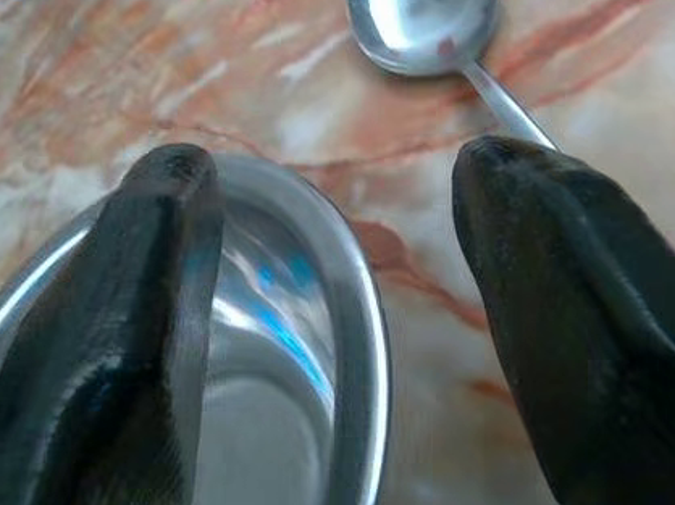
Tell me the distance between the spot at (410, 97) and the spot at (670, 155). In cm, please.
I'd say 6.9 cm.

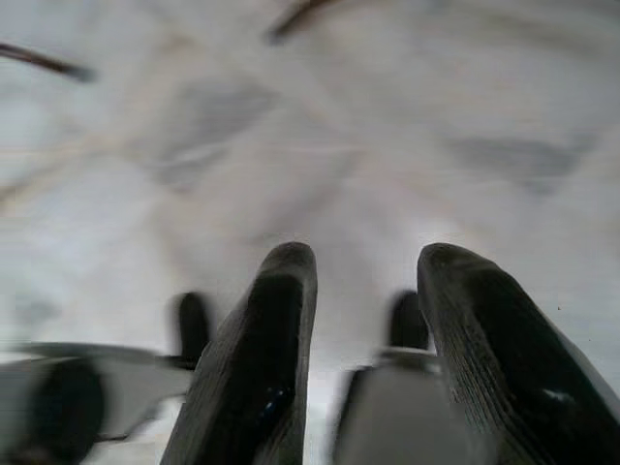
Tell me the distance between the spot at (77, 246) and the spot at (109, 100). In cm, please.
I'd say 29.8 cm.

